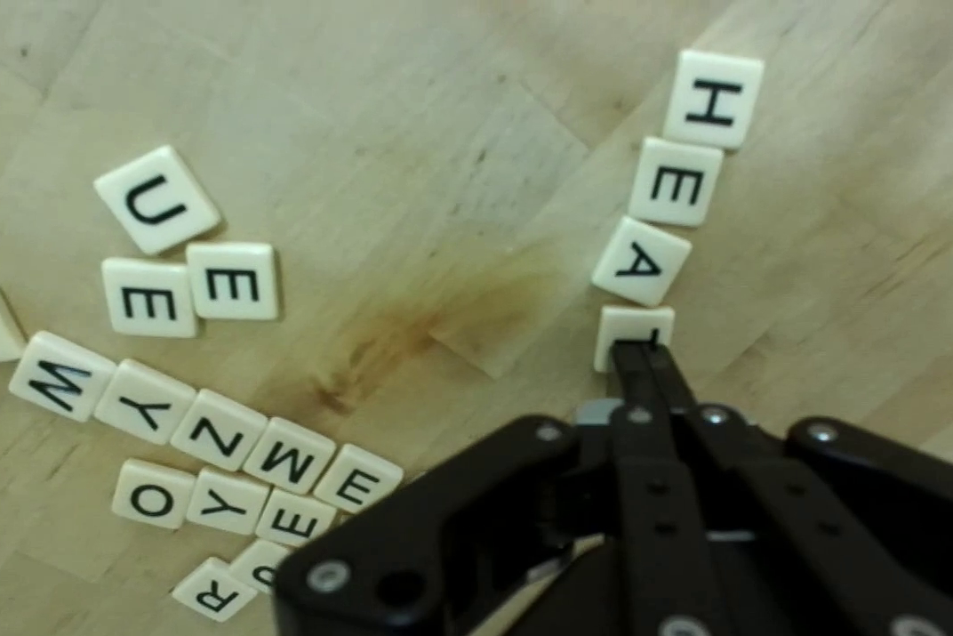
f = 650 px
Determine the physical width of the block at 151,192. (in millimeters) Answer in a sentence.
The real-world width of the block at 151,192 is close to 19mm.

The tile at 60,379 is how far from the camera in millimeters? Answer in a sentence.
In this image, the depth of the tile at 60,379 is roughly 158mm.

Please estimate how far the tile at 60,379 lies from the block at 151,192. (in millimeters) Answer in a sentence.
Measured in 3D, the distance from the tile at 60,379 to the block at 151,192 is 56mm.

